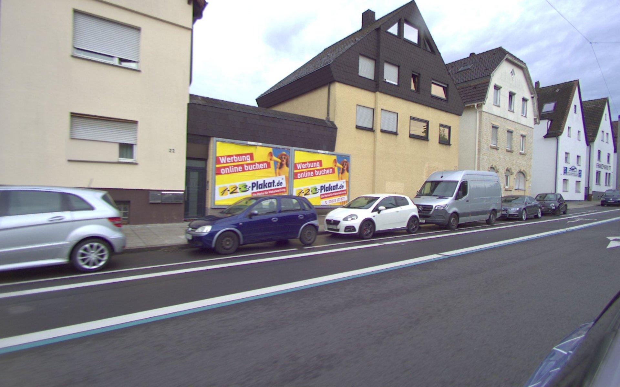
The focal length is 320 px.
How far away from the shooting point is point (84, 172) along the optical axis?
1049 centimetres

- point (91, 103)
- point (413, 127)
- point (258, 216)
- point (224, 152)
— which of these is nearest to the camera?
point (258, 216)

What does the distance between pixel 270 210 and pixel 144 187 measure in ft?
17.8

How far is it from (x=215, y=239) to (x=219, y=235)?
0.43ft

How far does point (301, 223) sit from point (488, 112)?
2302 centimetres

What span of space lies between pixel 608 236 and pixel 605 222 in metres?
6.61

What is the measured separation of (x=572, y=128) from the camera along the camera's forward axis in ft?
121

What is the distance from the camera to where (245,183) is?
46.0 feet

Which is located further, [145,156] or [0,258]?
[145,156]

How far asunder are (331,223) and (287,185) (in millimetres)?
4946

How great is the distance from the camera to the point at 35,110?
31.9ft

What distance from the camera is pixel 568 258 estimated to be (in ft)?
23.8

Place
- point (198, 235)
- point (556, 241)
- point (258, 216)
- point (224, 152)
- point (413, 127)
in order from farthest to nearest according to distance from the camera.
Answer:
point (413, 127) > point (224, 152) > point (556, 241) > point (258, 216) > point (198, 235)

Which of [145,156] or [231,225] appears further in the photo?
[145,156]

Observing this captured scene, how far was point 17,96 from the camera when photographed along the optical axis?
31.2 feet

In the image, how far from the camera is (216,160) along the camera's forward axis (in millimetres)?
13241

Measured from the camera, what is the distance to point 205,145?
1334 centimetres

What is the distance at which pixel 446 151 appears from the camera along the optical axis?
2217 centimetres

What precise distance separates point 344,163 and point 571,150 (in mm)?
34327

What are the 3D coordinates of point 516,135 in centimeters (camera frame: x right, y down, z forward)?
(1871, -461, 2851)

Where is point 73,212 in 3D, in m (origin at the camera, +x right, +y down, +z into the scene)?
(-4.30, 0.40, 5.93)

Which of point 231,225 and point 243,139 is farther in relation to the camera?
point 243,139

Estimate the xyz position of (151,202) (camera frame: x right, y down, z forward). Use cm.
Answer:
(-561, 43, 1167)
